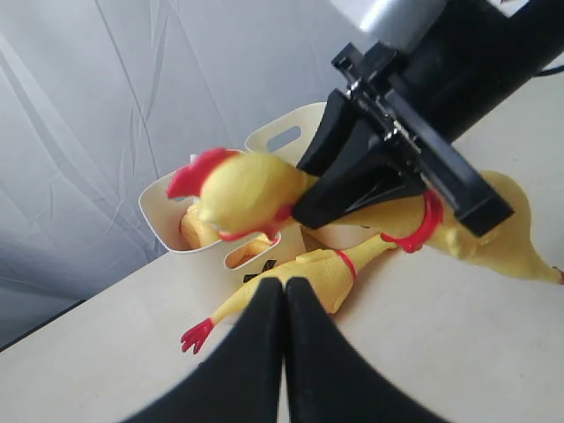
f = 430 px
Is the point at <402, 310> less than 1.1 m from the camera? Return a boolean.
True
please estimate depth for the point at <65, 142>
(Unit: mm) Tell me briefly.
The point at <65, 142> lies at roughly 775 mm from the camera.
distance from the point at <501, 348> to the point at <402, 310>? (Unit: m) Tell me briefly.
The point at <402, 310> lies at a distance from the point at <501, 348> of about 0.112 m.
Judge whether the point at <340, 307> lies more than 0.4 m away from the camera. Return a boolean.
True
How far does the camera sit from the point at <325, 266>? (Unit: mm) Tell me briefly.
In camera coordinates, the point at <325, 266> has a depth of 539 mm.
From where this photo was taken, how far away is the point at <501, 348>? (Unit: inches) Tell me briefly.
Measured from the camera, the point at <501, 348> is 17.8 in away.
